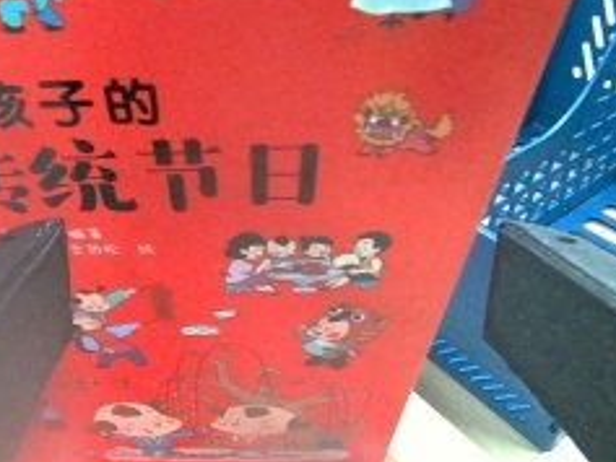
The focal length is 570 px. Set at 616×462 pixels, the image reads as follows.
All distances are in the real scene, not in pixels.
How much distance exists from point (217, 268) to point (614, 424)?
79 mm

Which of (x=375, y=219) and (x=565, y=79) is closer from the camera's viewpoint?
(x=375, y=219)

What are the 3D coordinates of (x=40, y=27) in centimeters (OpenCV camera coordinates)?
(-4.1, -3.1, 8.1)

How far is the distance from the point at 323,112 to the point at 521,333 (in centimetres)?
4.9

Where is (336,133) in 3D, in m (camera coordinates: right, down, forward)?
(0.005, -0.018, 0.104)

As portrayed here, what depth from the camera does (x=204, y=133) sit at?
10.0 centimetres

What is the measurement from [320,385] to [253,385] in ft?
0.066

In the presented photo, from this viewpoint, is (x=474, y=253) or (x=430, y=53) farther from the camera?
(x=474, y=253)

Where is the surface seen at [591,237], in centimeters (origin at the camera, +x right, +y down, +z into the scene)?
(17.6, 0.4, 38.3)

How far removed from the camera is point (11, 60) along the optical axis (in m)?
0.084

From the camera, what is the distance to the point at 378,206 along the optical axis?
119mm

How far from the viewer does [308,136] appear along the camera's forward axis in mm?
103

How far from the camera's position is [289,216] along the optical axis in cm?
11.8

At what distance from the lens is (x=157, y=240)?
11.9cm

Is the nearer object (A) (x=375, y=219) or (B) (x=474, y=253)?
(A) (x=375, y=219)

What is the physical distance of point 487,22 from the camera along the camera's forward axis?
0.091 meters

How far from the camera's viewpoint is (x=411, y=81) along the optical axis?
3.82 inches

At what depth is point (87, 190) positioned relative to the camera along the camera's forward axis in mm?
93

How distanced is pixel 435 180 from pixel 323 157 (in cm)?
2.3

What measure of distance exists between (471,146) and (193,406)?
0.117 meters

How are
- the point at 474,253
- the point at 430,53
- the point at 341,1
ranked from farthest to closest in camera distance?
1. the point at 474,253
2. the point at 430,53
3. the point at 341,1

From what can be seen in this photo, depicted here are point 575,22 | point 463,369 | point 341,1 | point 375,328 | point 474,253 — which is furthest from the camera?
point 575,22

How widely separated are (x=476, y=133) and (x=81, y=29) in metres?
0.071
